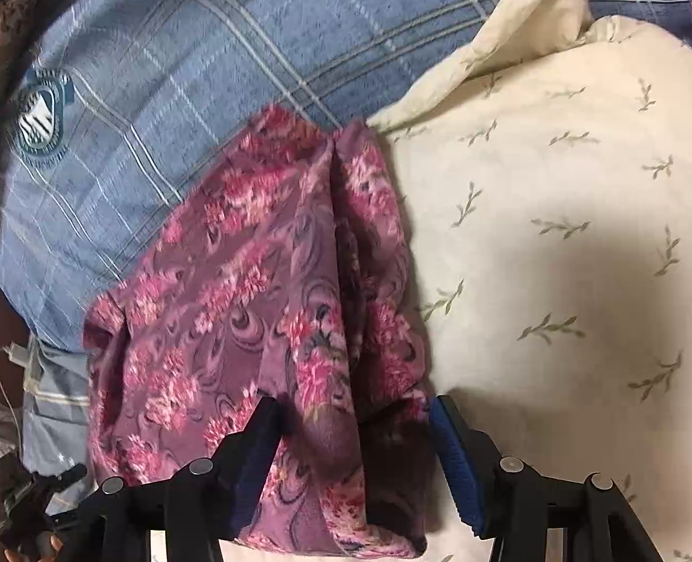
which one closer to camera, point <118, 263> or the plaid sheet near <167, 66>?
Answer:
The plaid sheet near <167, 66> is the nearer one.
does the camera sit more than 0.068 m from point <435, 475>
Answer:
yes
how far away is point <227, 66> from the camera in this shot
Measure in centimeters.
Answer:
Maybe 21.5 cm.
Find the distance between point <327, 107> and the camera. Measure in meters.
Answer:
Approximately 0.238 m.
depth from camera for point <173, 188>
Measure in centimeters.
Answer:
I'd estimate 28.4 cm.
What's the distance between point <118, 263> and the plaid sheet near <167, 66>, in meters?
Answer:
It comes to 0.247 m.
